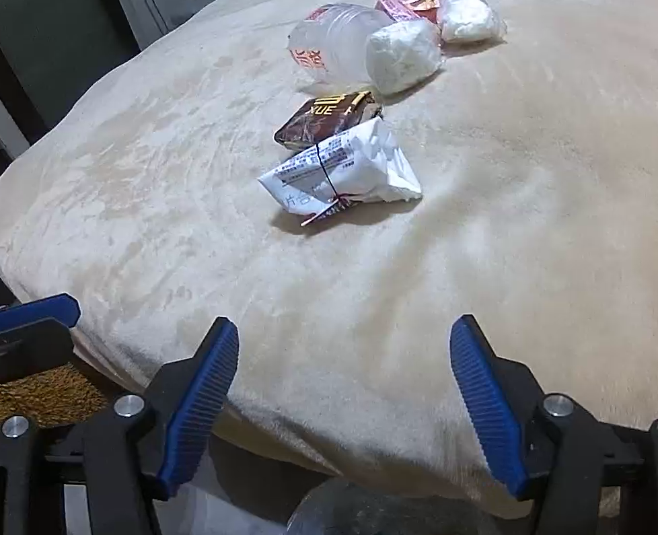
Depth estimate for point (541, 66), please. Measure in centimetres.
=> 25.1
What is the distance between the camera and the white crumpled wrapper @ (342, 174)? Measure in centimetres.
=> 21.8
Tell me the distance between the camera and point (142, 276). Measure in centimetres.
=> 26.7
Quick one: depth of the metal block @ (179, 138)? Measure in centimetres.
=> metal block not visible
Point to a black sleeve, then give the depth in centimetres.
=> no black sleeve visible
Need depth of the brown packet @ (329, 116) from the camera. Measure in centimetres.
=> 25.6
